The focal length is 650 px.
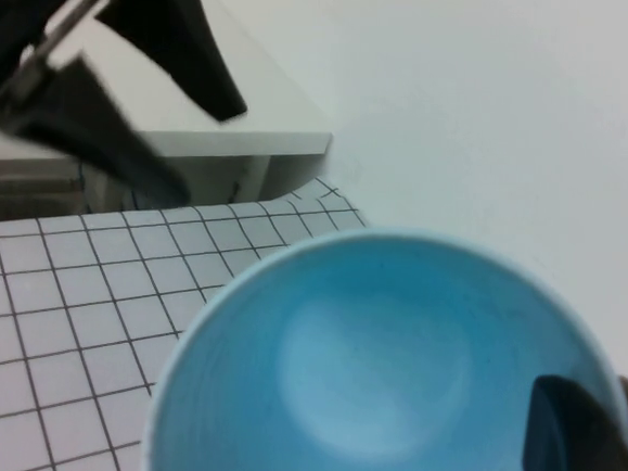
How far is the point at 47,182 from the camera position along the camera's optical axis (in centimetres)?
125.1

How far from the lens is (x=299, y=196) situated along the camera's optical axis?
74.7 centimetres

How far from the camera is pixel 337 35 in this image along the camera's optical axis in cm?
75.1

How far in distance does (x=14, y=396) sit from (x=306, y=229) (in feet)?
1.107

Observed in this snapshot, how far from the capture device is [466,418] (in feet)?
0.494

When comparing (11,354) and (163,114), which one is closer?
(11,354)

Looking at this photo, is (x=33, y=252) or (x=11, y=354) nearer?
(x=11, y=354)

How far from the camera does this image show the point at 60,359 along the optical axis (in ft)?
1.611

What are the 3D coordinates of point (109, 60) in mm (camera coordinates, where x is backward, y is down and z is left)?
(-746, -198, 231)

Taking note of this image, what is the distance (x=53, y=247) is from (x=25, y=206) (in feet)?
2.321

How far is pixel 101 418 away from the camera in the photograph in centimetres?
46.4

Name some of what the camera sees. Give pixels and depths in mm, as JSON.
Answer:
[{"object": "cup", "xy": [380, 377], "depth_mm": 156}]

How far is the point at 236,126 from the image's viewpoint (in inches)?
28.62

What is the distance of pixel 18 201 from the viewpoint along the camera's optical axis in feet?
3.994

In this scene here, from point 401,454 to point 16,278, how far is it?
46.3 centimetres

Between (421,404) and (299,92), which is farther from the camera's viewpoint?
(299,92)

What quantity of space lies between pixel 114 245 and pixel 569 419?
1.805 feet

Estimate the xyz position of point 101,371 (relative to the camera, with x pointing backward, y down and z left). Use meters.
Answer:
(-0.493, 0.102, 0.159)
